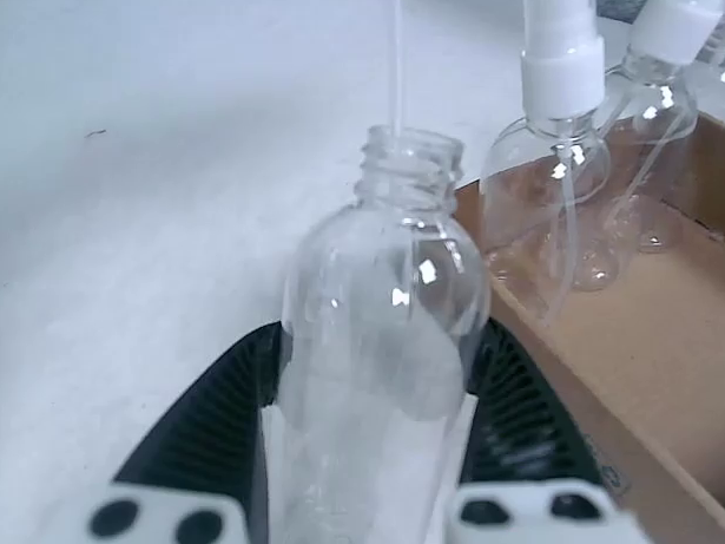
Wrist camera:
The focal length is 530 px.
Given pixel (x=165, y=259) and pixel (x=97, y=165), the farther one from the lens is pixel (x=97, y=165).
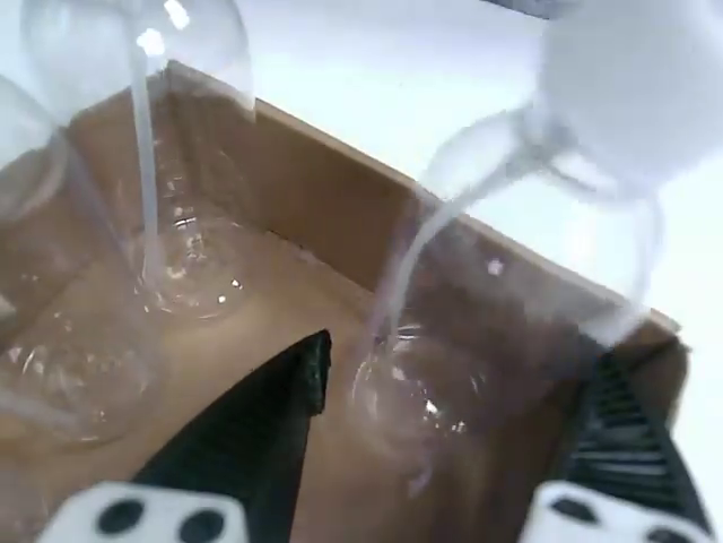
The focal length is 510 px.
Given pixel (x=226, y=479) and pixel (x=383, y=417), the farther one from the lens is pixel (x=383, y=417).
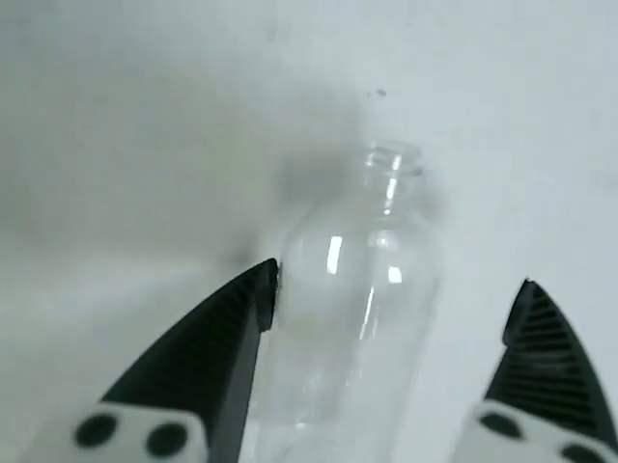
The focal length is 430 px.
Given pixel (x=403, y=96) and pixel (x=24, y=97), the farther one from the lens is pixel (x=403, y=96).
